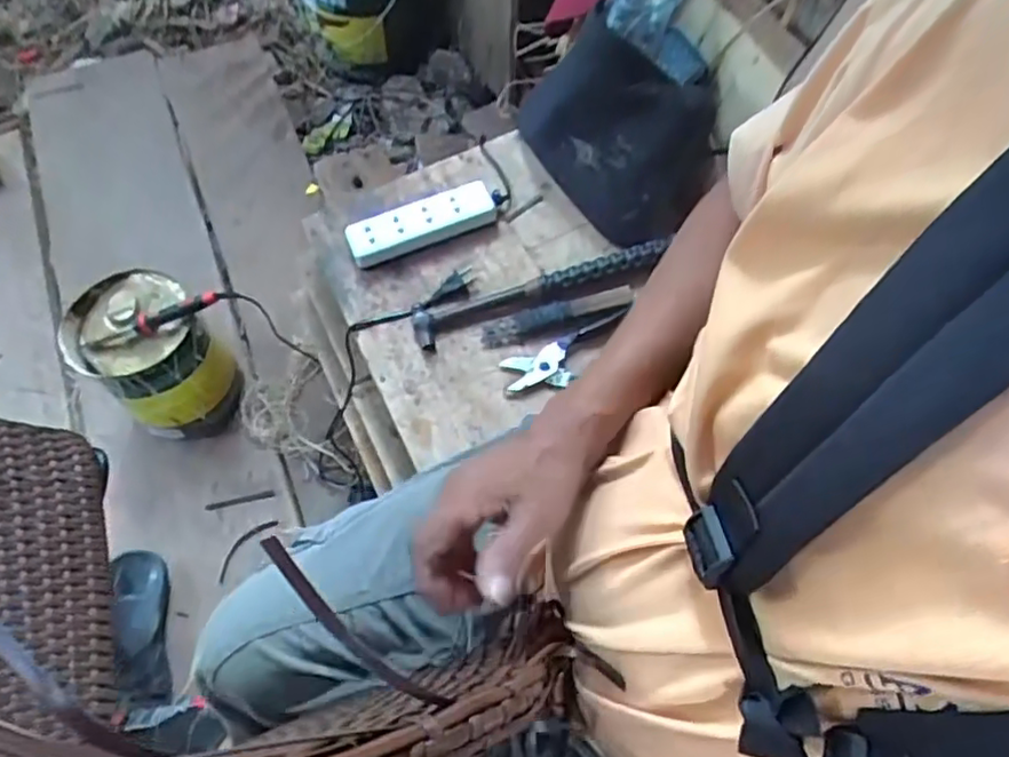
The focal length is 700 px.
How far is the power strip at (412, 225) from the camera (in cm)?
80.1
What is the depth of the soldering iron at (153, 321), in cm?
91.5
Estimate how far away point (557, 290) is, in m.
0.748
